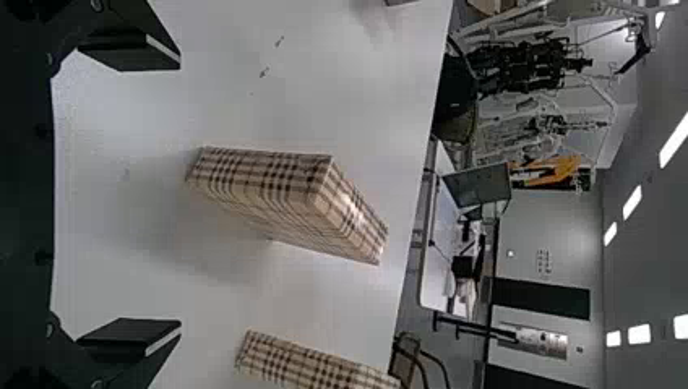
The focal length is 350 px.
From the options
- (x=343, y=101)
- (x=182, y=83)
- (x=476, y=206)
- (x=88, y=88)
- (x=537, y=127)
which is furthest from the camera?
(x=537, y=127)

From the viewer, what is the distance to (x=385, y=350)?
57.5 centimetres

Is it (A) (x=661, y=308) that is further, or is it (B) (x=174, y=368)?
(A) (x=661, y=308)

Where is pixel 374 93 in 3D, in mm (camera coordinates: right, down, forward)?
(34, -140, 493)

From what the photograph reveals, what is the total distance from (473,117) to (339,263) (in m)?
1.50

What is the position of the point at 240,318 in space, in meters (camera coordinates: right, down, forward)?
(-0.087, 0.100, 0.280)

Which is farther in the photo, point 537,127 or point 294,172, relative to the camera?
point 537,127

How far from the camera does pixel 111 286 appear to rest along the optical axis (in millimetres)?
190

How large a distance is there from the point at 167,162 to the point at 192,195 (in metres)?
0.03

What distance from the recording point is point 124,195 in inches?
7.64

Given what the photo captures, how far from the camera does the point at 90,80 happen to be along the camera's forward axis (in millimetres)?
177

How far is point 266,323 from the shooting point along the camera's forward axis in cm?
30.9

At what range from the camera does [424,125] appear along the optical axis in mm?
715

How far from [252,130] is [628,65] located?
11.843 feet

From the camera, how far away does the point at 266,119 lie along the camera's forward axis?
294 millimetres

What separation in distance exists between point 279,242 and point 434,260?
3.336 ft

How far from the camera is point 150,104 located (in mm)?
206

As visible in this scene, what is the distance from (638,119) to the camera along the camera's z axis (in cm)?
626.5

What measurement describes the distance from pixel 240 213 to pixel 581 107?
6.98 m

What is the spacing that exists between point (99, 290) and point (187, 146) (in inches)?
3.82

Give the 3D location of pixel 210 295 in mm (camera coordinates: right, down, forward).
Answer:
(-100, 74, 252)

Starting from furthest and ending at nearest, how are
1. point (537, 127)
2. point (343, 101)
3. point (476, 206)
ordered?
1. point (537, 127)
2. point (476, 206)
3. point (343, 101)
